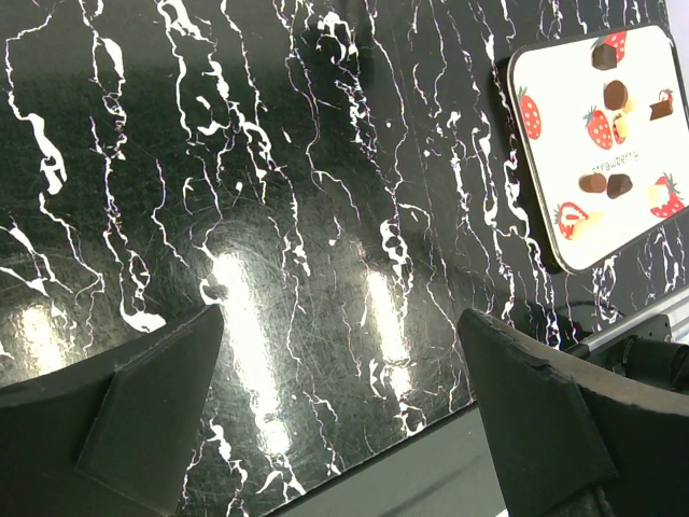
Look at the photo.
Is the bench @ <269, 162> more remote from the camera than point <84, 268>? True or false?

true

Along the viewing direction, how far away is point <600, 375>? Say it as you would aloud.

three inches

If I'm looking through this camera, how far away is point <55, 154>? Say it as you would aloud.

eleven inches

